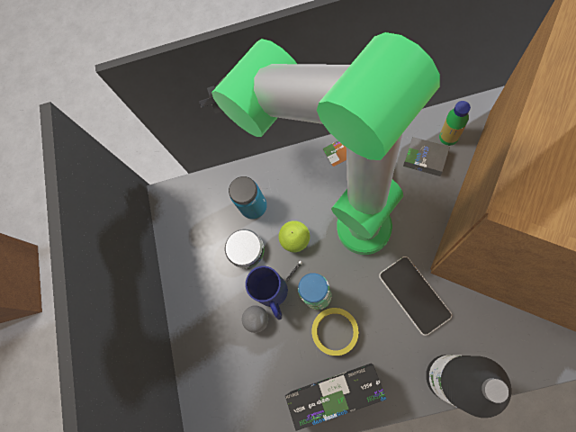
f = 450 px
**Please report the distance between the lens and the mug @ x=266, y=287.**
Roughly 99.7 cm.

**Determine whether point x=544, y=4 or the phone @ x=415, y=296 is closer to the camera.**
The phone @ x=415, y=296.

**Which has the lower depth value, point x=517, y=69 or point x=274, y=251?**
Point x=517, y=69.

